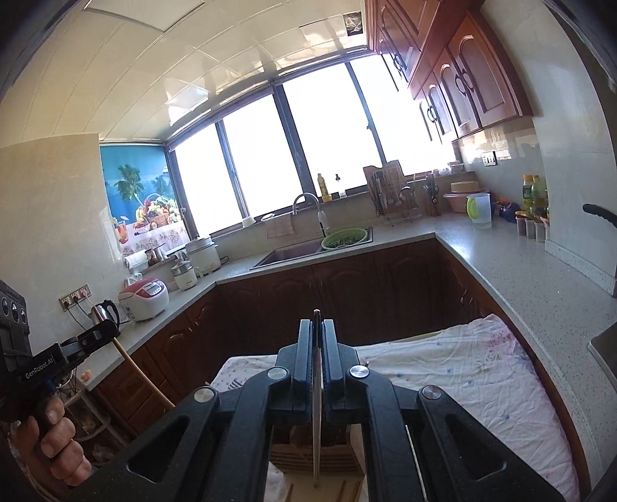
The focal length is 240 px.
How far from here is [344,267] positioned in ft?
4.318

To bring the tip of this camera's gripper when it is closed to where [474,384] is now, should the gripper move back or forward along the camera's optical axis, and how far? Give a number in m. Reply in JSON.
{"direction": "forward", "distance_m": 0.200}

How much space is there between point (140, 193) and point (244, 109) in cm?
124.3

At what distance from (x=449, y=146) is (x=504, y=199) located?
765 mm

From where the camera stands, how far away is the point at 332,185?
5.838 ft

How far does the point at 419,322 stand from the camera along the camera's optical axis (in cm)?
133.2

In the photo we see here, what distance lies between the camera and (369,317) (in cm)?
139.0

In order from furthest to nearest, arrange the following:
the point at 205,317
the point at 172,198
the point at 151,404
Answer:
the point at 172,198 → the point at 205,317 → the point at 151,404

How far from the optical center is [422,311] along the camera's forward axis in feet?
4.262

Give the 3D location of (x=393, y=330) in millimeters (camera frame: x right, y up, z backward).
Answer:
(502, -410, -1390)

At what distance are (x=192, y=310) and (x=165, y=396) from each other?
0.557 metres

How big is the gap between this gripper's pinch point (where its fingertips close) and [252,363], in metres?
0.588

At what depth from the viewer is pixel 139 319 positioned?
1.095m

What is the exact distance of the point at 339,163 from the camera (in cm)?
181.4

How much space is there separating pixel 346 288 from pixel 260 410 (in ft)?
4.312

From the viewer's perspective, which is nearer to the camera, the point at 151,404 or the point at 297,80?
the point at 151,404

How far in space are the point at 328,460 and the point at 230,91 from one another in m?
2.487

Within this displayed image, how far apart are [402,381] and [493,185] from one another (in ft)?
4.751

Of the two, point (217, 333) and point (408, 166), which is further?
point (408, 166)

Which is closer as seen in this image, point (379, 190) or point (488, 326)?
point (488, 326)

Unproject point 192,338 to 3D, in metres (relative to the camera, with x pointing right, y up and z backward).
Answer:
(-0.725, -0.438, -1.241)

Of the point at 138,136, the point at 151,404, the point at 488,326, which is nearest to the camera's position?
the point at 488,326

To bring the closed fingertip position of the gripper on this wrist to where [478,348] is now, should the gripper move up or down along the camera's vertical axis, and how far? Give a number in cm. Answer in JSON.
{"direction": "down", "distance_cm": 14.5}

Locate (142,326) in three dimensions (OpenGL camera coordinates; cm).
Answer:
(-96.7, -34.5, -105.9)

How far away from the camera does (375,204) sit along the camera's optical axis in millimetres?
1510

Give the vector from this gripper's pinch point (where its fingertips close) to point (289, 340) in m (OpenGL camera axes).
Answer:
(-0.170, -0.483, -1.445)

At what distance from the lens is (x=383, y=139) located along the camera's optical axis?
1.675 m
